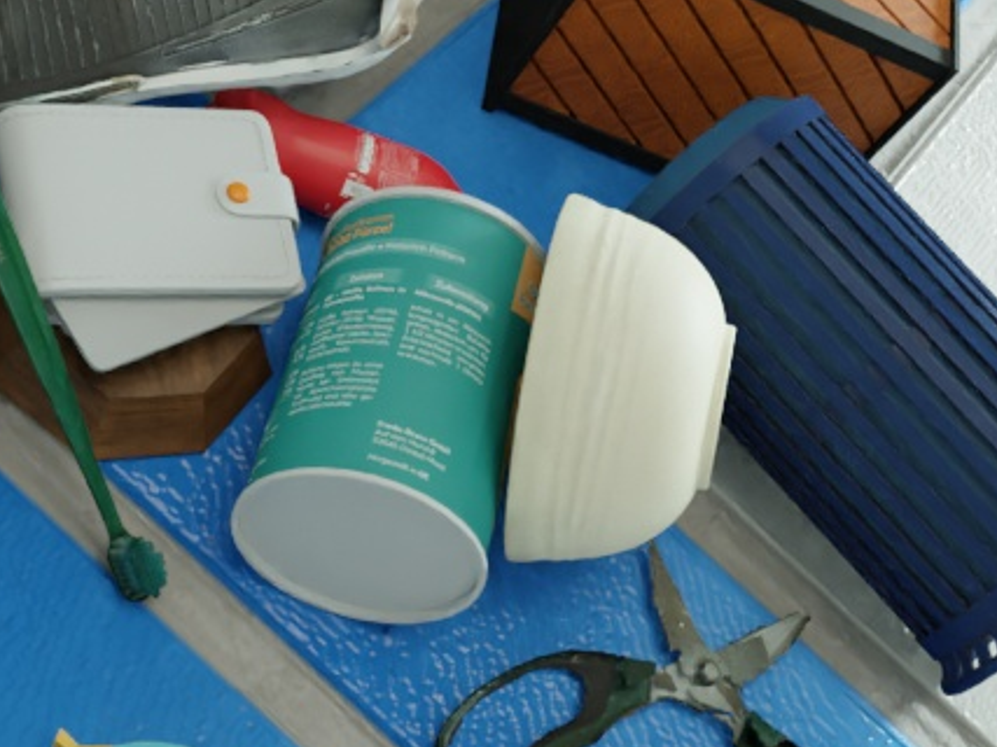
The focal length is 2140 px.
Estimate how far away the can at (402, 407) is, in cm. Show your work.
Edge pixels: (421, 189), (347, 620)
True span ≈ 17.4 cm
Span in the image = √((421 − 347)² + (620 − 189)²) = 437 px
Distance = focal length × true span ÷ span in the image = 2140 × 17.4 ÷ 437 = 85.2 cm
